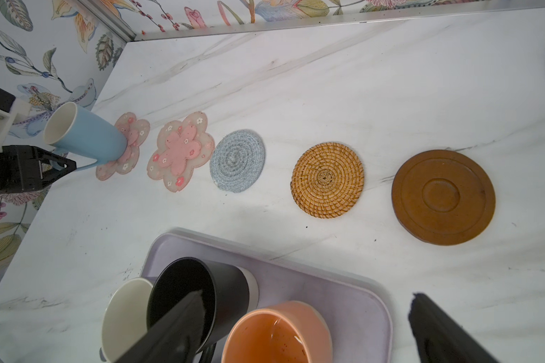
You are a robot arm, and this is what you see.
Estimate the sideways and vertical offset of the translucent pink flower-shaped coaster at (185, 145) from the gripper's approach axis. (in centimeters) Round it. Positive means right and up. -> [-24, -7]
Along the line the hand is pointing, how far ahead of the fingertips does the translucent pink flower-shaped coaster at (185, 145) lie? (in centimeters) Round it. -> 37
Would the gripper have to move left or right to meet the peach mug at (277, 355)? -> left
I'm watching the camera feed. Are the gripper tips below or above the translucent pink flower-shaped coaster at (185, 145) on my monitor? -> below
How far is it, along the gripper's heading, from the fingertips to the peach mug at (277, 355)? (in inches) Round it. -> 4
